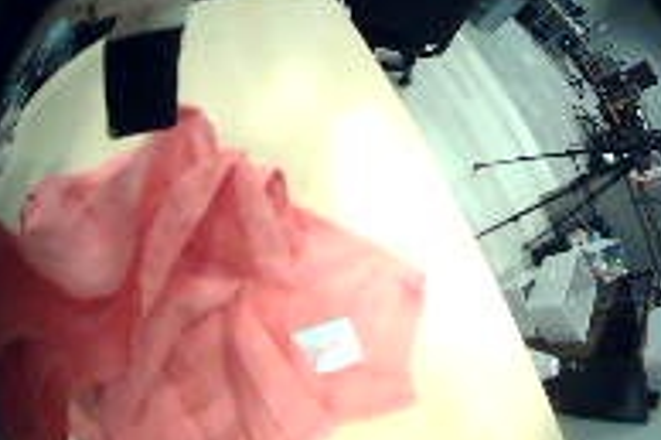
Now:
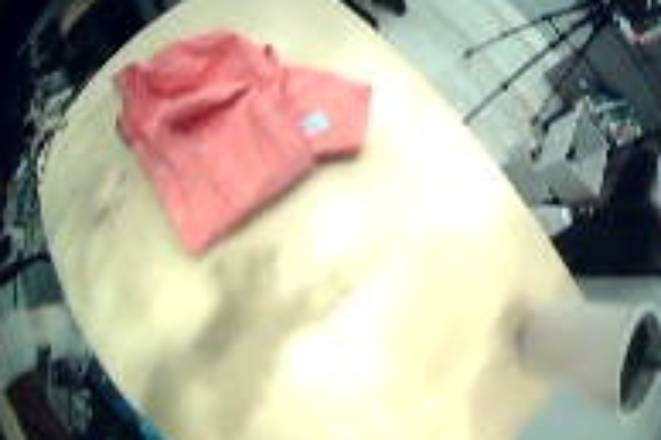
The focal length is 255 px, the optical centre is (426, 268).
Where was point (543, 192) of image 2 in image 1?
[529, 330]
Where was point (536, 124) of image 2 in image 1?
[528, 249]
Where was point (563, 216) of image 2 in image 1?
[551, 366]
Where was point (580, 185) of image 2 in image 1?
[569, 330]
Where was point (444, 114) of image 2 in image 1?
[502, 318]
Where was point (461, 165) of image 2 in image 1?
[509, 390]
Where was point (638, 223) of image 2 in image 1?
[621, 375]
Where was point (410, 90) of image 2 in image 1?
[470, 281]
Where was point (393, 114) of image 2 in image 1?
[446, 322]
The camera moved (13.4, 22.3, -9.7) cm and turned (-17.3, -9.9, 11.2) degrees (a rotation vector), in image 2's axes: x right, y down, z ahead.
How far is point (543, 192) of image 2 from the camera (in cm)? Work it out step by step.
Match in image 1: (529, 330)
Lens distortion: too large to triangulate
Estimated depth ≈ 127.3 cm
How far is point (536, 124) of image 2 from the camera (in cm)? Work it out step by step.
Match in image 1: (528, 249)
Lens distortion: too large to triangulate
Estimated depth ≈ 151.9 cm
